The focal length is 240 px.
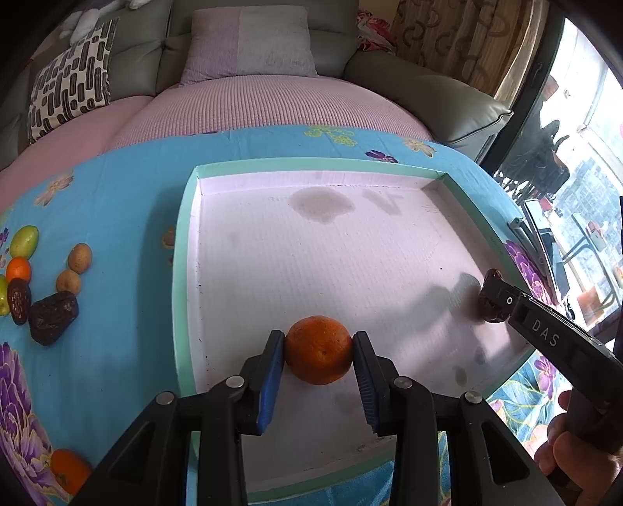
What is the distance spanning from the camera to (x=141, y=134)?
0.280 metres

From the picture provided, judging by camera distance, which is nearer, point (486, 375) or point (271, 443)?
point (271, 443)

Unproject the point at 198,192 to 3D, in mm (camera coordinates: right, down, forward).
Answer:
(-101, -71, 181)

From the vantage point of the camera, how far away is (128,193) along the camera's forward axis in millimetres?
186

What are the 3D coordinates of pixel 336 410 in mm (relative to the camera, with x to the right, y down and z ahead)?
(12, 78, 122)

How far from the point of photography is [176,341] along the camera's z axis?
101 millimetres

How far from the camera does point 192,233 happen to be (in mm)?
161

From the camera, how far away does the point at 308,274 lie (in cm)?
16.9

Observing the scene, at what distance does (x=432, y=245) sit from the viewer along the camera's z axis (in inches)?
8.41

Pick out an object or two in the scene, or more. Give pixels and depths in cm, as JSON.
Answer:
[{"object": "flowered tablecloth", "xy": [116, 202], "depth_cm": 17.7}, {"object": "orange", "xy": [318, 349], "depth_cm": 10.7}, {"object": "white tray", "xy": [180, 272], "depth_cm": 12.5}]

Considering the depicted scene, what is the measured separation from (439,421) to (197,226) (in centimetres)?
19.7

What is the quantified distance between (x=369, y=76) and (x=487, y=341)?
0.867 meters

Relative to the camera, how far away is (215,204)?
0.627 feet

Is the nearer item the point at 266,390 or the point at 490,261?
the point at 266,390

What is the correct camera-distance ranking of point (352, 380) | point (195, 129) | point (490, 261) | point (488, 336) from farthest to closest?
point (195, 129) > point (490, 261) > point (488, 336) > point (352, 380)

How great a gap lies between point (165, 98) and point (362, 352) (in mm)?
661

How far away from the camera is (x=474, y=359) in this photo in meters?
0.153

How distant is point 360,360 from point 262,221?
0.137m
